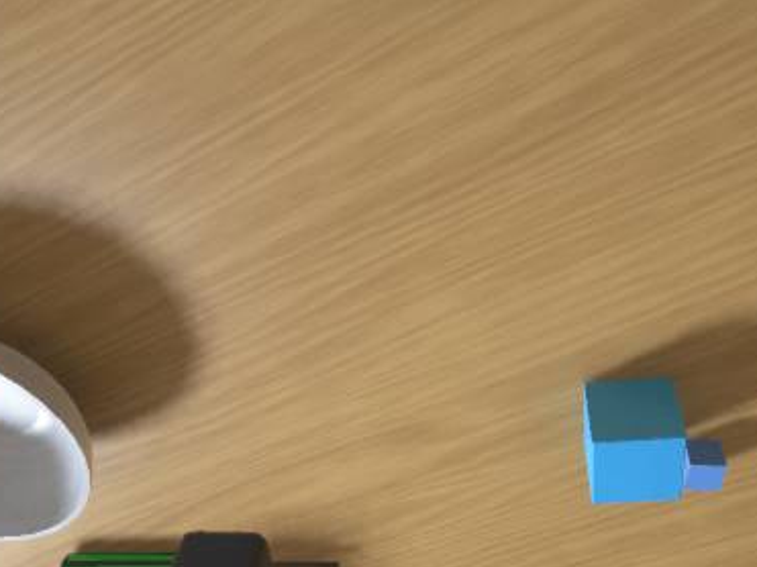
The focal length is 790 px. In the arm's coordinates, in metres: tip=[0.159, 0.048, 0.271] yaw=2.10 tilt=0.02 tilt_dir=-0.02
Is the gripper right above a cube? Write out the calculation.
Cube: at (633, 441)
Where the gripper would land: (513, 61)
Offset right in the picture ≈ 0.057 m
Offset up in the picture ≈ -0.144 m
Picture right, in the arm's axes = (cos(yaw), sin(yaw)) = (cos(2.10), sin(2.10)) = (-0.505, 0.863)
Picture up, in the arm's axes = (-sin(yaw), cos(yaw)) = (-0.863, -0.505)
Move = offset right · picture right + offset up · picture up = 0.057 · (-0.505, 0.863) + (-0.144) · (-0.863, -0.505) = (0.095, 0.122) m
Target = tip + move = (0.159, 0.048) + (0.095, 0.122) = (0.254, 0.170) m
Distance to move = √(0.095² + 0.122²) = 0.155 m
Lined up (within 0.02 m)? 0.155 ≥ 0.02, so no
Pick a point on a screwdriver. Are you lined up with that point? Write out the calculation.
Screwdriver: at (145, 565)
Where the gripper would land: (513, 61)
Offset right in the picture ≈ -0.197 m
Offset up in the picture ≈ -0.280 m
Picture right, in the arm's axes = (cos(yaw), sin(yaw)) = (cos(2.10), sin(2.10)) = (-0.505, 0.863)
Picture up, in the arm's axes = (-sin(yaw), cos(yaw)) = (-0.863, -0.505)
Move = offset right · picture right + offset up · picture up = -0.197 · (-0.505, 0.863) + (-0.280) · (-0.863, -0.505) = (0.341, -0.029) m
Target = tip + move = (0.159, 0.048) + (0.341, -0.029) = (0.500, 0.019) m
Distance to move = √(0.341² + (-0.029)²) = 0.342 m
Lined up (within 0.02 m)? 0.342 ≥ 0.02, so no
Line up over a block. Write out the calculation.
Block: at (704, 466)
Where the gripper would land: (513, 61)
Offset right in the picture ≈ 0.099 m
Offset up in the picture ≈ -0.181 m
Picture right, in the arm's axes = (cos(yaw), sin(yaw)) = (cos(2.10), sin(2.10)) = (-0.505, 0.863)
Picture up, in the arm's axes = (-sin(yaw), cos(yaw)) = (-0.863, -0.505)
Move = offset right · picture right + offset up · picture up = 0.099 · (-0.505, 0.863) + (-0.181) · (-0.863, -0.505) = (0.106, 0.177) m
Target = tip + move = (0.159, 0.048) + (0.106, 0.177) = (0.265, 0.225) m
Distance to move = √(0.106² + 0.177²) = 0.206 m
Lined up to begin with (within 0.02 m)? 0.206 ≥ 0.02, so no
